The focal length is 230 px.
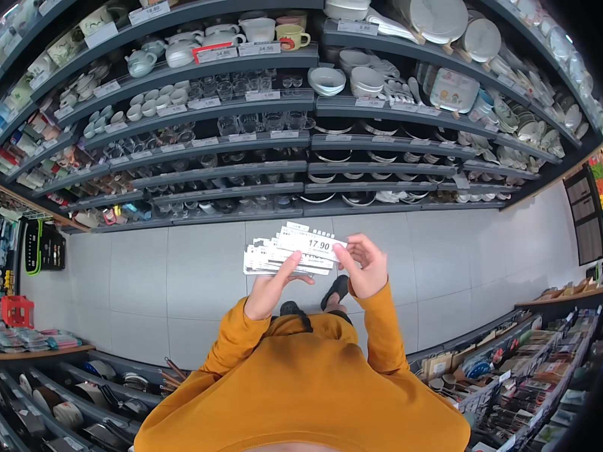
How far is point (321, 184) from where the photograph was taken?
49.09 inches

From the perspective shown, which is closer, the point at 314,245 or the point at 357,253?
the point at 314,245

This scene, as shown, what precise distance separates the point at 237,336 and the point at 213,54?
612mm

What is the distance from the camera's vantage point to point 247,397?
20.9cm

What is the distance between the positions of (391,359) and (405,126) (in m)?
1.024

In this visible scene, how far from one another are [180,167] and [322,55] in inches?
31.91

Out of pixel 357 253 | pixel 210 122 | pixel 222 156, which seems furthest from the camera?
pixel 222 156

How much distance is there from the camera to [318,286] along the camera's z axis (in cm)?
140.1

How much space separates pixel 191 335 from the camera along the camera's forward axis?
1350 millimetres

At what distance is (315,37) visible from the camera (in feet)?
1.424

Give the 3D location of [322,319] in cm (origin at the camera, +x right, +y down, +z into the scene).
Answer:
(6.5, 26.2, 61.6)

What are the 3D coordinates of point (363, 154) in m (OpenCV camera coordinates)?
(0.291, -0.327, 1.010)

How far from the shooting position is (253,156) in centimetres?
96.7

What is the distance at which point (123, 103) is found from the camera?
55.4 cm

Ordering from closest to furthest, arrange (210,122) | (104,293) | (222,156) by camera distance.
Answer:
(210,122) < (222,156) < (104,293)

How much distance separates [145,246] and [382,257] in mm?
1781

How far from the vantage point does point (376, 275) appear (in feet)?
1.060

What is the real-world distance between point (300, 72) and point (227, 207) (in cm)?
88.7

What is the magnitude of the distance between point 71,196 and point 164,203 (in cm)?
76.2

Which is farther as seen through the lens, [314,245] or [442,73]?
[442,73]

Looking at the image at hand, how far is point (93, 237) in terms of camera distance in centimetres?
143.9

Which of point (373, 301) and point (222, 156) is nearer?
point (373, 301)

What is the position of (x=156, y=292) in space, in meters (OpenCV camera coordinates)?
(-1.078, 0.506, 1.437)
